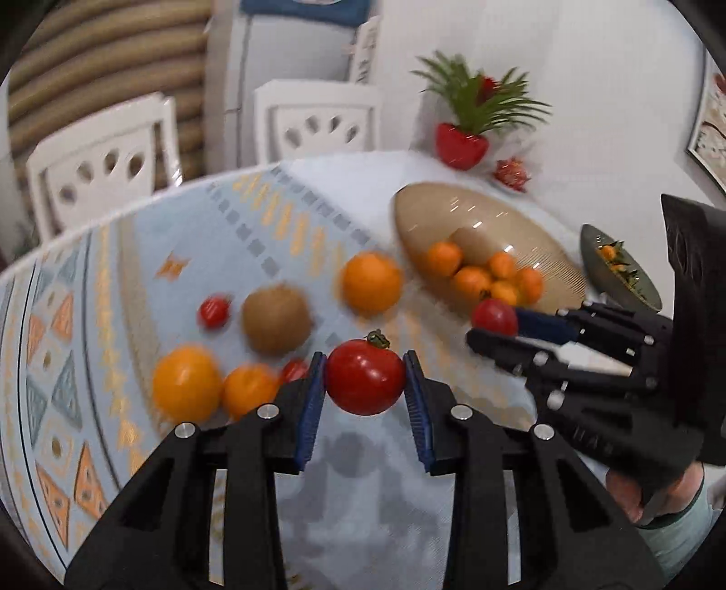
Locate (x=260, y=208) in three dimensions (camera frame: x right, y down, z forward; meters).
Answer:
(-0.148, -0.120, 0.373)

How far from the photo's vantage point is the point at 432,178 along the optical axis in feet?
1.949

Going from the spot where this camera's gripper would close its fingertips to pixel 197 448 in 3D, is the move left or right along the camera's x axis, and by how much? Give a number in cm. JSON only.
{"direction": "left", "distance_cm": 4.6}

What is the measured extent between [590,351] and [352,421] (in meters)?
0.361

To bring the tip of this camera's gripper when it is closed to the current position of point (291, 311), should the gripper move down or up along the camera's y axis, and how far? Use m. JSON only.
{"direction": "up", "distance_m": 0.020}

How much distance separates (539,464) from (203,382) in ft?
0.590

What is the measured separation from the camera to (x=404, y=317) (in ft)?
0.922

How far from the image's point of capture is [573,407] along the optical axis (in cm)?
7.9

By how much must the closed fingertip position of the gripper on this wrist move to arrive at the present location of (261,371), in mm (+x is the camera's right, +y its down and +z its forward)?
(-68, 19, 44)

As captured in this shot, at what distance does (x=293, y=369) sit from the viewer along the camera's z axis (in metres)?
0.193

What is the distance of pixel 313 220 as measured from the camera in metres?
0.373

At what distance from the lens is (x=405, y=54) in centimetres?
58.9

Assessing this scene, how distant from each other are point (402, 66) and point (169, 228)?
0.750 m

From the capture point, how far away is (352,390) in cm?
10.4

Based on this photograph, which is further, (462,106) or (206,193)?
(462,106)

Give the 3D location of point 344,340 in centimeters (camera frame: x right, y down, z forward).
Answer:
(-1.7, 4.3, 24.8)

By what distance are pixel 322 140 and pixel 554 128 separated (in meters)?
0.637

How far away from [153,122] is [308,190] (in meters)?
0.383

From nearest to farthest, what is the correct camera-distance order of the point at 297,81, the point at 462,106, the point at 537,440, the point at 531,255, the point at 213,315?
the point at 537,440 → the point at 213,315 → the point at 531,255 → the point at 297,81 → the point at 462,106

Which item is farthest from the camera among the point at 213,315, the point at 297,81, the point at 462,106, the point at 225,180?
the point at 462,106

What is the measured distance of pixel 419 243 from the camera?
13.53 inches

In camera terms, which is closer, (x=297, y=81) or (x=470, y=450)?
(x=470, y=450)

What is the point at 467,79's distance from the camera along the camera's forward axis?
1.654ft

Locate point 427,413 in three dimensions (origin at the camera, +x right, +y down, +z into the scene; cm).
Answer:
(2.0, 3.8, 8.1)

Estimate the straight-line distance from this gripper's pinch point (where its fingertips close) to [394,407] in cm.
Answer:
10.2

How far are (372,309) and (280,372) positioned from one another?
9.9 cm

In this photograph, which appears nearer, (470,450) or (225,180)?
(470,450)
